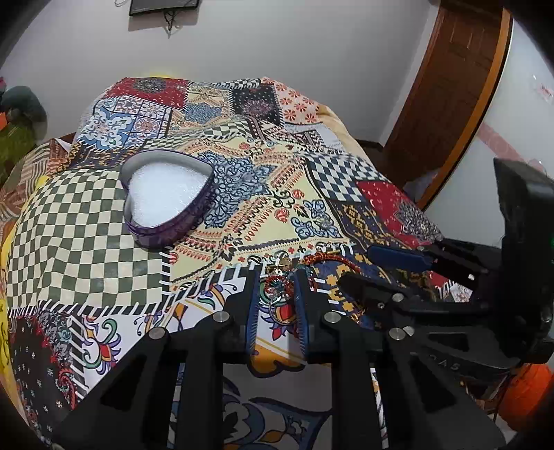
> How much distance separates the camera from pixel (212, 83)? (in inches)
Roughly 21.9 in
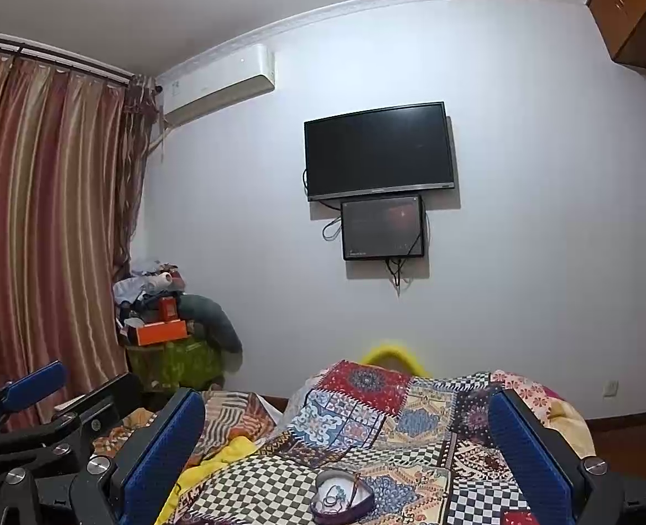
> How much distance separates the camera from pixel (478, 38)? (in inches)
Roughly 56.2 in
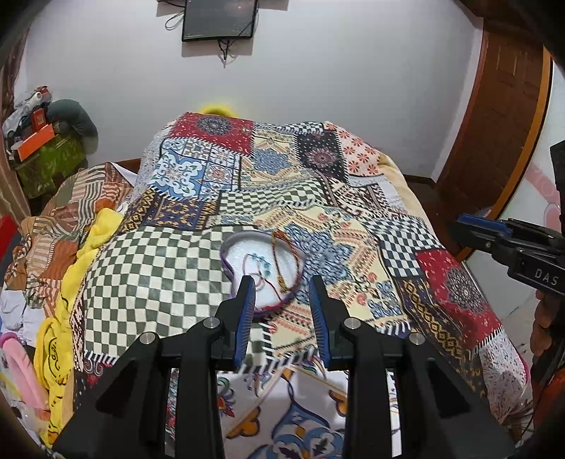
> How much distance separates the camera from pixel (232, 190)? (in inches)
Roughly 17.8 in
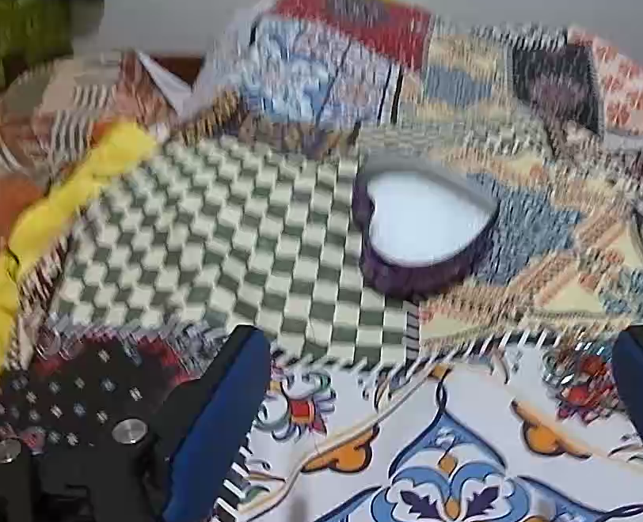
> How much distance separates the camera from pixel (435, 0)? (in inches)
Roughly 50.9 in
